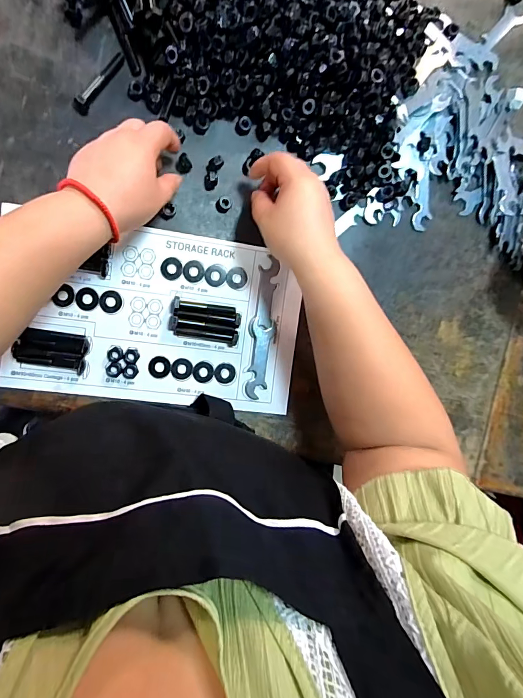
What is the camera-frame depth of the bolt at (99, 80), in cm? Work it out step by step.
Opposite edges: (121, 52), (76, 111)
True size parallel to the image plane ≈ 7.6 cm
Apparent size = sqrt((121 - 76)^2 + (111 - 52)^2) = 74 px
Focal length ≈ 380 px
Distance from the camera = focal length * true size / apparent size = 380 * 7.6 / 74 = 39.0 cm
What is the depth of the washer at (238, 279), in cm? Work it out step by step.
Opposite edges: (236, 266), (236, 289)
True size parallel to the image plane ≈ 2.6 cm
Apparent size = 289 - 266 = 23 px
Distance from the camera = focal length * true size / apparent size = 380 * 2.6 / 23 = 43.0 cm
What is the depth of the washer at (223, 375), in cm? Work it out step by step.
Opposite edges: (214, 373), (235, 373)
True size parallel to the image plane ≈ 2.5 cm
Apparent size = 235 - 214 = 21 px
Distance from the camera = focal length * true size / apparent size = 380 * 2.5 / 21 = 45.2 cm
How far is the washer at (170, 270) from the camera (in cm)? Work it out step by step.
Opposite edges: (171, 257), (171, 280)
True size parallel to the image plane ≈ 2.6 cm
Apparent size = 280 - 257 = 23 px
Distance from the camera = focal length * true size / apparent size = 380 * 2.6 / 23 = 43.0 cm
